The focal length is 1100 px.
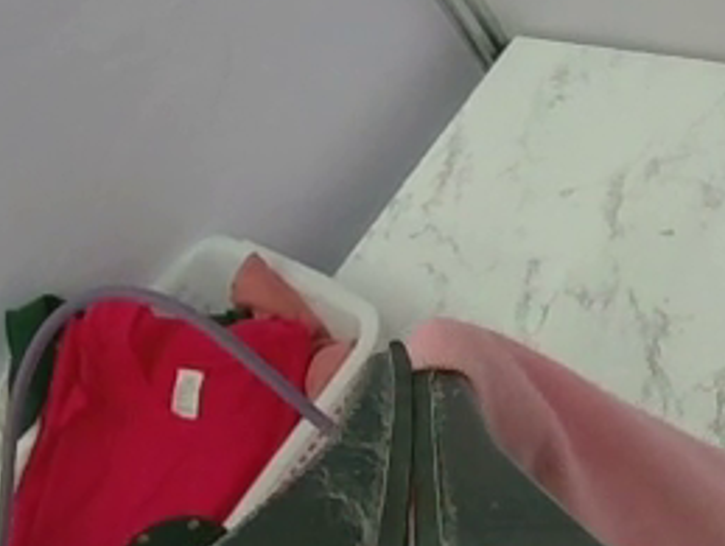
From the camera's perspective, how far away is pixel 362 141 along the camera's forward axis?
1.05 meters

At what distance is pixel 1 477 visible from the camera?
0.84 m

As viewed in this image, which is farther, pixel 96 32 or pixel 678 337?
pixel 96 32

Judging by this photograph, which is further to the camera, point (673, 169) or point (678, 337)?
point (673, 169)

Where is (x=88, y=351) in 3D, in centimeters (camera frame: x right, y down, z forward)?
(-21.2, 6.0, 86.6)

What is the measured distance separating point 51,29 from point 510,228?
0.40 meters

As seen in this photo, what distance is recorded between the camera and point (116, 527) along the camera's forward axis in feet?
2.77

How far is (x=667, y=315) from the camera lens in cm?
77.2

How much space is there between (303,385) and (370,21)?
38.5 centimetres

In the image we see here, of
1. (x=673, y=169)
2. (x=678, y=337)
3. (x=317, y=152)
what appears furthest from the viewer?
(x=317, y=152)

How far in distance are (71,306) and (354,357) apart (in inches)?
9.92

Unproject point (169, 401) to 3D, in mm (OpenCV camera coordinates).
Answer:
(-150, 100, 873)

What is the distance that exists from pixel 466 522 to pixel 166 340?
2.631ft

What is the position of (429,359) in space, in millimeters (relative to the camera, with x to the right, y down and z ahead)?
(9, 11, 139)

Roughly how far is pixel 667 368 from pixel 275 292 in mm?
298

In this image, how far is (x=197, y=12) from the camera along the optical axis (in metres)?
0.91

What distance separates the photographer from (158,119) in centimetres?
91.3

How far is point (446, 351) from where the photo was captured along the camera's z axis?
0.469 feet

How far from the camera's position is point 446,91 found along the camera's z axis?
1103 millimetres

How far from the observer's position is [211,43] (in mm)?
925

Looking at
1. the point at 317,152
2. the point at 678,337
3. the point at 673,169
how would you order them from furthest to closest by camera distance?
the point at 317,152, the point at 673,169, the point at 678,337

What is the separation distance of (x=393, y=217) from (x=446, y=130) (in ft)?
0.34
